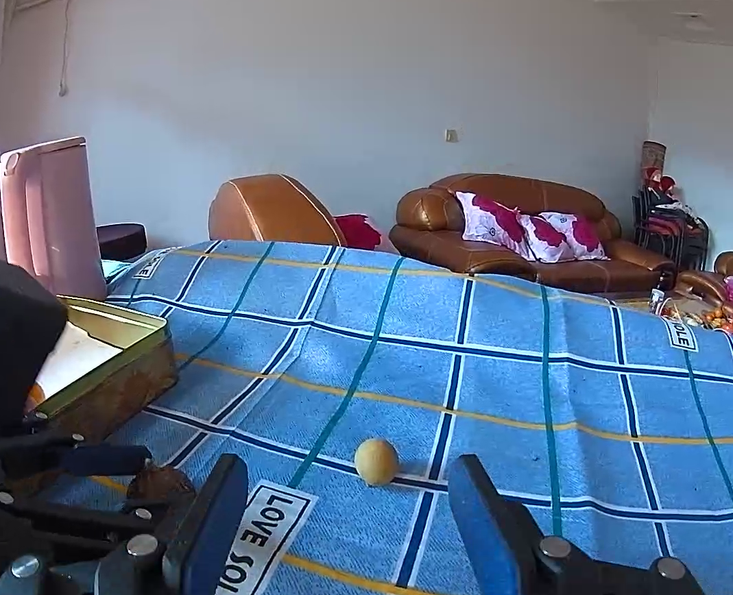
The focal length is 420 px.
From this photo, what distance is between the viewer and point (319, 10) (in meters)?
2.184

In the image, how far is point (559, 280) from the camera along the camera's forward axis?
2256 mm

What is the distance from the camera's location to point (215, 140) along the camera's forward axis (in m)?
2.268

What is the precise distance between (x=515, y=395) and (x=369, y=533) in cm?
17.8

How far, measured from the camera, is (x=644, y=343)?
0.336m

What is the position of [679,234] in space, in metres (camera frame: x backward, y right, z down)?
(-2.872, 2.692, -0.639)

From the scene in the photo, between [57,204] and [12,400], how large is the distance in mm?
425

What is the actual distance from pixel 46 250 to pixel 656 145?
4806 mm

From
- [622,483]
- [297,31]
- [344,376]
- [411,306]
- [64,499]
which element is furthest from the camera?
[297,31]

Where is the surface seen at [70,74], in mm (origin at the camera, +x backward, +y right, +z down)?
(-1749, -1664, -1382)

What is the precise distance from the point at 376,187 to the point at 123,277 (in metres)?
2.371

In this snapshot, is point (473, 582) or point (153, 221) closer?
point (473, 582)

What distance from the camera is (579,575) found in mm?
60

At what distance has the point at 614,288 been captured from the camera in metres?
2.430

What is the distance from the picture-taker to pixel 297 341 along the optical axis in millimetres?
385

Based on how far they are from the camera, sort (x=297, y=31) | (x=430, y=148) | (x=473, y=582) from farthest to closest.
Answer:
(x=430, y=148), (x=297, y=31), (x=473, y=582)

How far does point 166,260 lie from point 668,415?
0.561m

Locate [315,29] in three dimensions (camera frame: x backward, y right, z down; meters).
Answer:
(-2.228, -0.286, -1.683)

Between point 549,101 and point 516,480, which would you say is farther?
point 549,101

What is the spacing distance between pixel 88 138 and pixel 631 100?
4554 millimetres

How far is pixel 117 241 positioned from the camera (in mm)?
1738

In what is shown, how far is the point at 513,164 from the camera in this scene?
3.022 meters

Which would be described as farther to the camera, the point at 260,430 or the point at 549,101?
the point at 549,101
